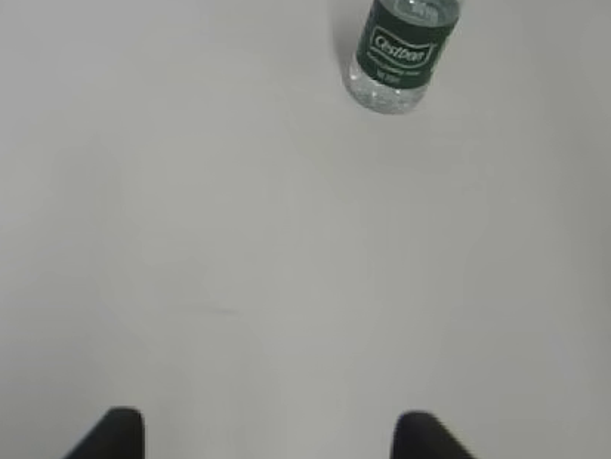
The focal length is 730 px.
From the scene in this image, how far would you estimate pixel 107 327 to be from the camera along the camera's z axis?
1.248 feet

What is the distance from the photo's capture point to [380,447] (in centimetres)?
36.7

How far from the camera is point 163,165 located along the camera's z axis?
0.464 m

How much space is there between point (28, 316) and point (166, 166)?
0.135 metres

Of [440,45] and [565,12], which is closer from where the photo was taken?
[440,45]

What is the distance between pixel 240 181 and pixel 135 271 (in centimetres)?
9.8

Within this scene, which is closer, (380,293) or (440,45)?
(380,293)

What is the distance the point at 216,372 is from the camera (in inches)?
14.80

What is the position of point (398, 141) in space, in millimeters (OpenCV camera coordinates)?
(66, -62, 522)

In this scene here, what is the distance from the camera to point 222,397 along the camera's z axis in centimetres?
36.7

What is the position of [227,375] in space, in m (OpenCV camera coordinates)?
(-0.041, 0.076, 0.376)

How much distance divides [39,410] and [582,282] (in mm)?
329

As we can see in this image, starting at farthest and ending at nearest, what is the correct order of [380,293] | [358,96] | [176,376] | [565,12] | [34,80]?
1. [565,12]
2. [358,96]
3. [34,80]
4. [380,293]
5. [176,376]

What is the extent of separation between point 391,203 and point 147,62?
0.674 ft

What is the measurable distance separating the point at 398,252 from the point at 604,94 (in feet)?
0.868

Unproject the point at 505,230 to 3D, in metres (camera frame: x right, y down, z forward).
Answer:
(0.129, 0.001, 0.484)

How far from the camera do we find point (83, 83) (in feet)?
1.638

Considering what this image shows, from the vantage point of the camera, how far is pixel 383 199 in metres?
0.482

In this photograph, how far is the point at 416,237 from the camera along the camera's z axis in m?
0.465

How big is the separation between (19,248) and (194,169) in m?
0.121

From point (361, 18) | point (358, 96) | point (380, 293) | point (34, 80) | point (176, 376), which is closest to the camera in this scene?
point (176, 376)

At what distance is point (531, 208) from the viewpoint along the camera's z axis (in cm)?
50.2

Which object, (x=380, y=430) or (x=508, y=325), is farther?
(x=508, y=325)
